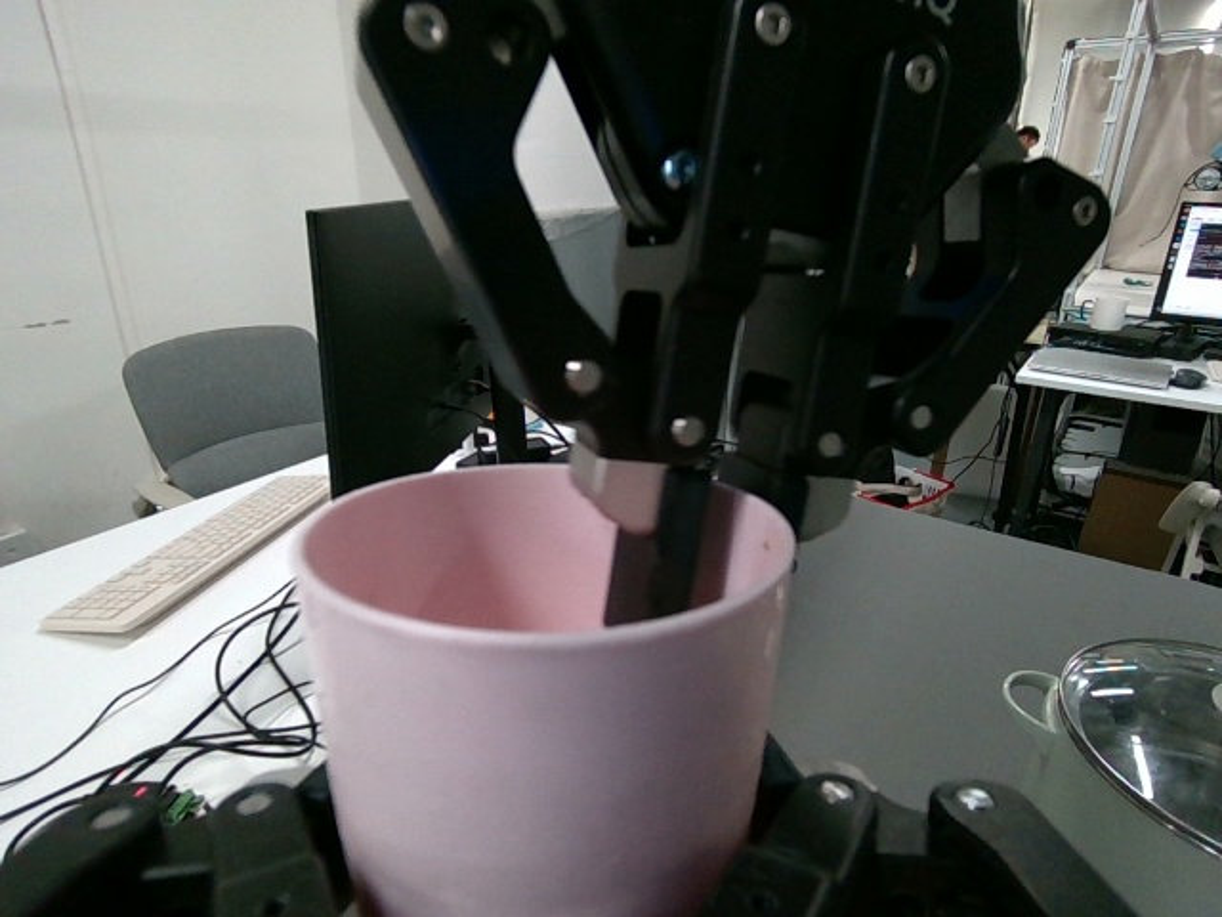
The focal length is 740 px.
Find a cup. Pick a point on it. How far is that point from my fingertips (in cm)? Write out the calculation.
Where the fingertips would meet: at (570, 746), depth ≈ 16.4 cm
Cup: at (531, 759), depth ≈ 7.7 cm
Forward = object depth - fingertip depth = 7.7 - 16.4 = -8.7 cm
Right of the fingertips ≈ 0.1 cm
Down from the fingertips ≈ -3.2 cm
Distance = √(forward² + right² + down²) = √((-8.7)² + 0.1² + (-3.2)²) = 9.3 cm
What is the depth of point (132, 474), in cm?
209.6
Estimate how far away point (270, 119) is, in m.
2.21
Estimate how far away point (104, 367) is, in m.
1.98
